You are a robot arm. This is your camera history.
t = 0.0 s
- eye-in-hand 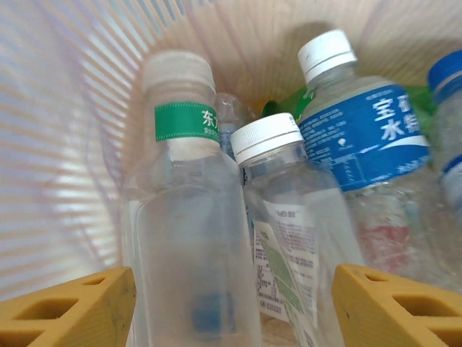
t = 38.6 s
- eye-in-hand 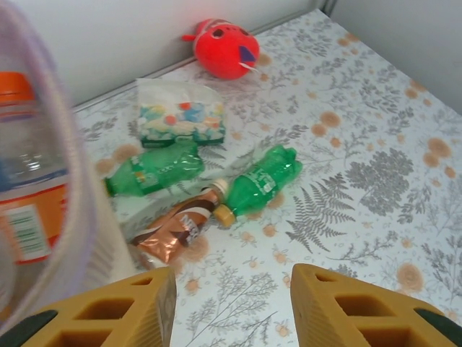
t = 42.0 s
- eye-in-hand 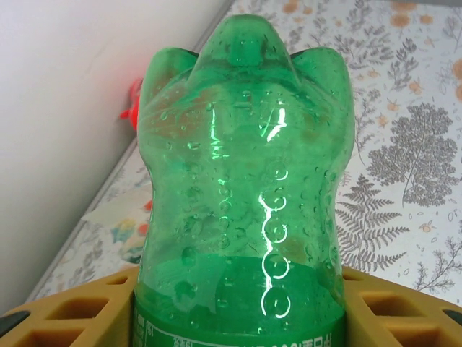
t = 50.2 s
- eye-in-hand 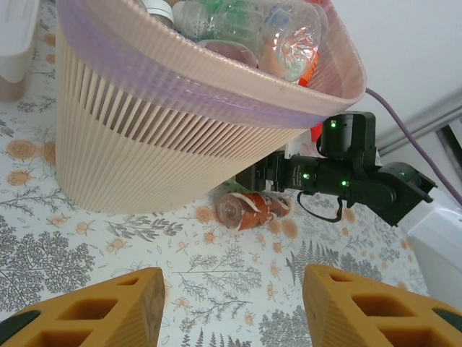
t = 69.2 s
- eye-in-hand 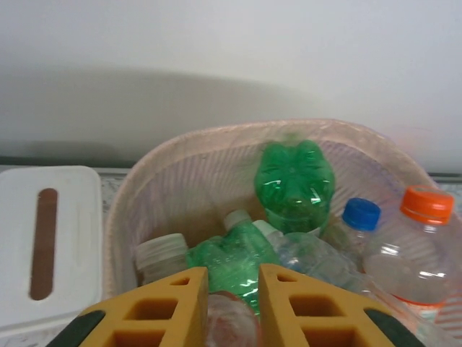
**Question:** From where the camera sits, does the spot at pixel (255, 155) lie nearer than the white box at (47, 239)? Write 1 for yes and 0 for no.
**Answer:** 1

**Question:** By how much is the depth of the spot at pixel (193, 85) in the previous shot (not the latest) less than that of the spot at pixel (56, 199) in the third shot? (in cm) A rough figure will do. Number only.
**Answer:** 31

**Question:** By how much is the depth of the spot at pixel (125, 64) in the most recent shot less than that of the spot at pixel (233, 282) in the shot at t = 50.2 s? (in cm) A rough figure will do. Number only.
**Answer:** 8

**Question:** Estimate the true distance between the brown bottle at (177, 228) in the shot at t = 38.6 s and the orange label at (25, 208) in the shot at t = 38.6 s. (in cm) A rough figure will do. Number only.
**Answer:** 21

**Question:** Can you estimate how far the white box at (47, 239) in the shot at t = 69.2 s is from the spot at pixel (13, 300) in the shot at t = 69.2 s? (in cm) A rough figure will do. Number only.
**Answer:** 7

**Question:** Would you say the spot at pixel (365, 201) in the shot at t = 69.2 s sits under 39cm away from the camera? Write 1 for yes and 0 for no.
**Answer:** 1

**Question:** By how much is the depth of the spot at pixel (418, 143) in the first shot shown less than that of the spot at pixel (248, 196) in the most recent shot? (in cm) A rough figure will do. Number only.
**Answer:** 12

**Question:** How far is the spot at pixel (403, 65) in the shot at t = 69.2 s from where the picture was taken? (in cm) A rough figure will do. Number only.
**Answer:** 42

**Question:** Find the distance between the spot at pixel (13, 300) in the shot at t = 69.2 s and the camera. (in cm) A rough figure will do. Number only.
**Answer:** 29

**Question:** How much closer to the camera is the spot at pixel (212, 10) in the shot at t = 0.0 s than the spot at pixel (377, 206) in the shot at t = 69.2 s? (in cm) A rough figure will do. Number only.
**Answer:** 10

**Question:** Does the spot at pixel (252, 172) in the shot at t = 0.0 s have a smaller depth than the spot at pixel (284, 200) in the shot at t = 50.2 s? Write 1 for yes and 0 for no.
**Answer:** 1

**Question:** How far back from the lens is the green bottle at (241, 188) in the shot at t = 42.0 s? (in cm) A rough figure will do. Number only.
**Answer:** 6

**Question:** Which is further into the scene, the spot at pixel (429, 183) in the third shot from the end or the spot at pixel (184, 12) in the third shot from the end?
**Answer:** spot at pixel (184, 12) in the third shot from the end

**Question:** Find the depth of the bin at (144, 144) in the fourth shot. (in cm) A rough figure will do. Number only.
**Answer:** 22

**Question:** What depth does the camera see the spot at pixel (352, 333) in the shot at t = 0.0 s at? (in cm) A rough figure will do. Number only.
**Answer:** 8

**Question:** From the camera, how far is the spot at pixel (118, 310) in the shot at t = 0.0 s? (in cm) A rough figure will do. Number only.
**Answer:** 8

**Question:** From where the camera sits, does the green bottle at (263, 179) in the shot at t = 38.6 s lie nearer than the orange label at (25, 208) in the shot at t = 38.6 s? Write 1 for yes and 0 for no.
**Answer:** 0

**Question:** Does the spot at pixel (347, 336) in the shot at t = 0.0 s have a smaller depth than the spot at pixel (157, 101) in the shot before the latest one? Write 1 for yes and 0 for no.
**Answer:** 1

